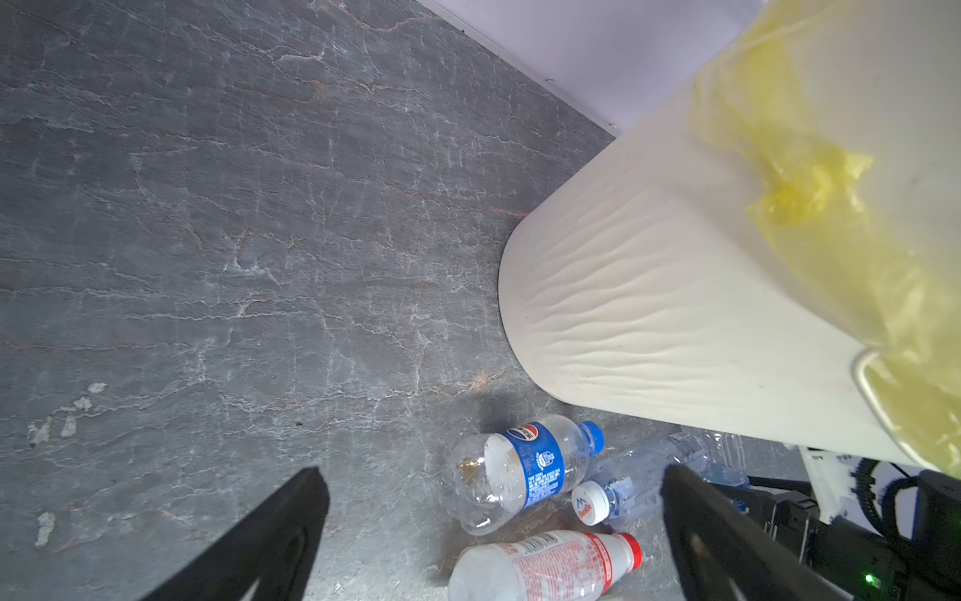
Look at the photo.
| finger-to-bottle at 512,468 gap | 0.176 m. |
| remaining fingertip advance to the yellow bag at 882,293 | 0.032 m. |
| wrist image vertical delta from the gripper's centerline to the yellow bag at 882,293 | 0.041 m up. |
| TCP lateral offset to the yellow bag at 882,293 | 0.126 m right. |
